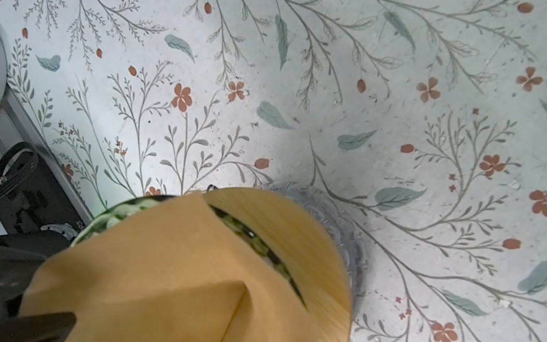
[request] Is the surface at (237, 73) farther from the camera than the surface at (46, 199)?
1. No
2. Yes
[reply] 1
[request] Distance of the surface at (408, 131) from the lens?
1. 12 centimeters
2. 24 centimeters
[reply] 2
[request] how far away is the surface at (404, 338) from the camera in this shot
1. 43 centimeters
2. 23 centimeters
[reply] 2
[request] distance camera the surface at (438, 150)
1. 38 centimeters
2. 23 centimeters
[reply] 2
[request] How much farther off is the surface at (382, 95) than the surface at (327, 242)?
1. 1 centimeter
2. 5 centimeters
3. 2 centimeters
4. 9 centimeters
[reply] 4
